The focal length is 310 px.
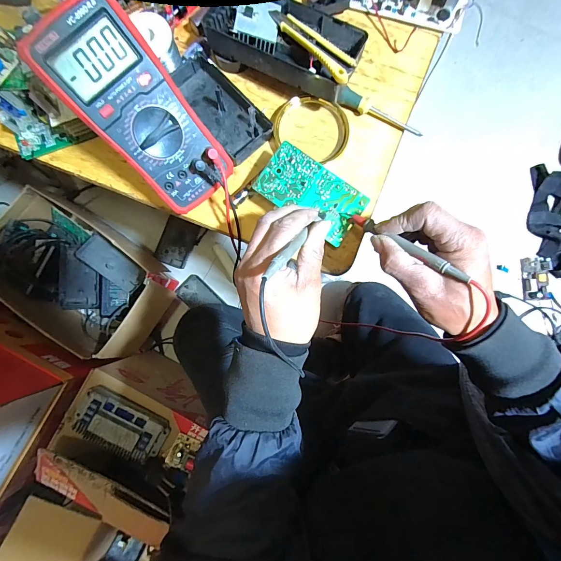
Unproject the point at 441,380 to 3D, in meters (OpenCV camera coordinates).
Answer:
(0.249, 0.154, 0.465)

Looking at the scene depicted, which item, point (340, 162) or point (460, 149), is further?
point (460, 149)

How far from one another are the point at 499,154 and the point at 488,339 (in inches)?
37.39

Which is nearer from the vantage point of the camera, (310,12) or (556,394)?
(556,394)

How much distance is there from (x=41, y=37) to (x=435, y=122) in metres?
1.026

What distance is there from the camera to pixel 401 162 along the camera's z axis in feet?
3.223

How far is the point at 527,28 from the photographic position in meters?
0.933

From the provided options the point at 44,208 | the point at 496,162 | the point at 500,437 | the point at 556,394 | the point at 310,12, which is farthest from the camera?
the point at 496,162

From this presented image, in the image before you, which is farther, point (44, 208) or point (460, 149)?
point (460, 149)

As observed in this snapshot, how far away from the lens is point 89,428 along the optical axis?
573 millimetres

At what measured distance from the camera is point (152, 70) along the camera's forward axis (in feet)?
0.959

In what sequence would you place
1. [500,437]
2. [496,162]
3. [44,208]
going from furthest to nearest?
[496,162] → [44,208] → [500,437]

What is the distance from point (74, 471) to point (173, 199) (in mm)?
534

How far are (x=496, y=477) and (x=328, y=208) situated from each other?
29.0cm

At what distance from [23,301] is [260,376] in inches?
30.26

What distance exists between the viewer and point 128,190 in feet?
1.262

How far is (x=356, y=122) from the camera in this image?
1.259 feet

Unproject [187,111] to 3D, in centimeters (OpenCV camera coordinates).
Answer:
(-9.1, -16.7, 31.5)

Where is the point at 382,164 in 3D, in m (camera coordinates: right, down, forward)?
(0.125, -0.141, 0.375)

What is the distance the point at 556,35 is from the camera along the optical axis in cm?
92.6

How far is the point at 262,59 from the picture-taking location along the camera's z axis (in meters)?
0.348

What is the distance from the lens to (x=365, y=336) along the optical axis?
650mm

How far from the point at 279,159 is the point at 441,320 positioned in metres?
0.233
